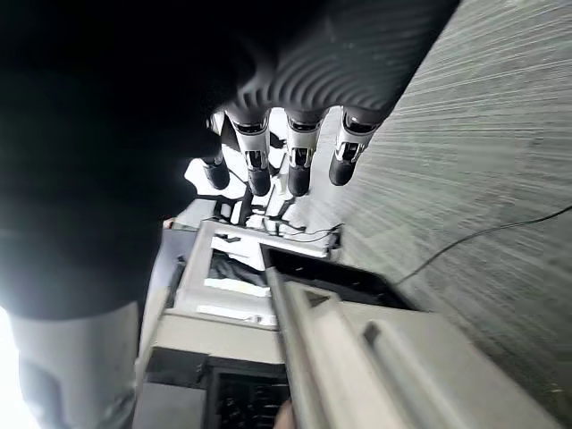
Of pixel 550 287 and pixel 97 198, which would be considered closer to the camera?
pixel 97 198

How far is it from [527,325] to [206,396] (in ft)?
2.035

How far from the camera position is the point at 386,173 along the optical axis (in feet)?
3.593

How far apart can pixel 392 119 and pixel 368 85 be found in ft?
4.101

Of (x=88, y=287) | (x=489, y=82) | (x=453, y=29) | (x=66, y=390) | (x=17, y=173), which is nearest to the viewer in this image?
(x=17, y=173)

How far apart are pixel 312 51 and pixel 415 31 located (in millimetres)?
23

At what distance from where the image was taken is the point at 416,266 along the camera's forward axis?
837mm

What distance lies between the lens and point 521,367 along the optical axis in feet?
1.792

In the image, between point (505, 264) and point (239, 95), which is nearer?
point (239, 95)

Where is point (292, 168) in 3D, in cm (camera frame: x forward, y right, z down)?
(16.8, 1.2, -3.6)

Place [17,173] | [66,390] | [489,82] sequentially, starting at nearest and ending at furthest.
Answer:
[17,173] → [66,390] → [489,82]

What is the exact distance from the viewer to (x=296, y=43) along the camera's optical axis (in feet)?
0.204

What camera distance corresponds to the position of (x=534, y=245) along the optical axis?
594 millimetres

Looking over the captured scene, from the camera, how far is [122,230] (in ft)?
0.232

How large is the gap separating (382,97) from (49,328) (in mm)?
127

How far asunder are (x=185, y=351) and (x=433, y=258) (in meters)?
0.689

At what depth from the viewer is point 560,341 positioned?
1.650 feet

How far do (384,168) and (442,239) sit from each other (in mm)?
418

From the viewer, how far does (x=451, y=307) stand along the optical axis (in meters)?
0.709

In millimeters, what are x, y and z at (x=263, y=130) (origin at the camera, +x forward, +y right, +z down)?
(128, -4, -44)

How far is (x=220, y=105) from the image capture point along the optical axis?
2.73 inches

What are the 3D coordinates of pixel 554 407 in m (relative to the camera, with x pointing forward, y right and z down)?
(0.480, 0.490, 0.311)
